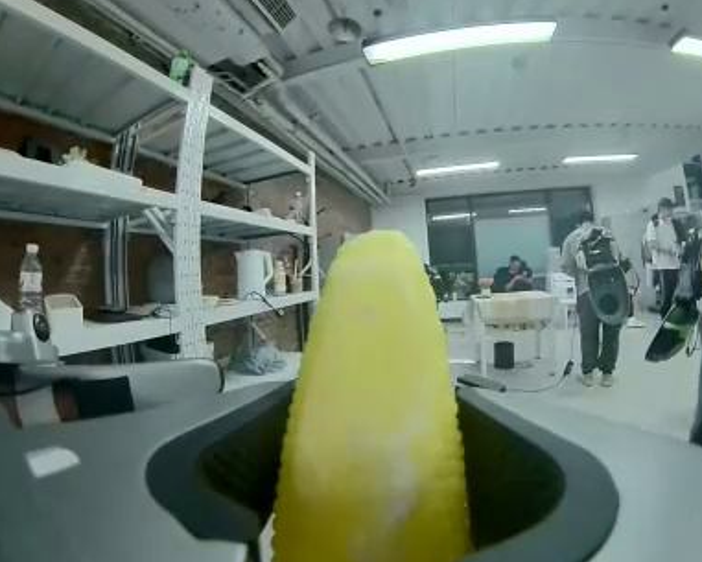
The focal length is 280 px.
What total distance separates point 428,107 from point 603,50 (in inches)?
69.05

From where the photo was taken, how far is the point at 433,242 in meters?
4.92

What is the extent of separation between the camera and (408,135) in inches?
125.26

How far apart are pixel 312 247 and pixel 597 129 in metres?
3.81

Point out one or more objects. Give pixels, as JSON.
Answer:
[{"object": "yellow corn cob", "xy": [367, 456]}]

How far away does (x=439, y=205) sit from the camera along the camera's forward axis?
4809 millimetres

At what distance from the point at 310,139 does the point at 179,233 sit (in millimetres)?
2081

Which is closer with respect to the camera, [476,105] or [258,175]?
[258,175]

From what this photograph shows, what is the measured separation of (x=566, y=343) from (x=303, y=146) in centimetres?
370.4

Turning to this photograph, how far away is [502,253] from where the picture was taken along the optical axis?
4409 millimetres

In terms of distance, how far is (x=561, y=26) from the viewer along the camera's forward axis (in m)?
1.10

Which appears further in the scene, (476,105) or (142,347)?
(476,105)

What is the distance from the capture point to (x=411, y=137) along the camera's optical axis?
10.533ft

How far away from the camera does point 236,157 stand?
145.1 cm

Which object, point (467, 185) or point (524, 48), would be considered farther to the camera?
point (467, 185)

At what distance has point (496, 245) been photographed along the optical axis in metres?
4.44

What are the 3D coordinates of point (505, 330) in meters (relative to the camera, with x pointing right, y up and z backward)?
(2.209, -0.758, -3.634)

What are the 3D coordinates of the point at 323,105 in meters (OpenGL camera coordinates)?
(-0.314, 1.774, -2.508)
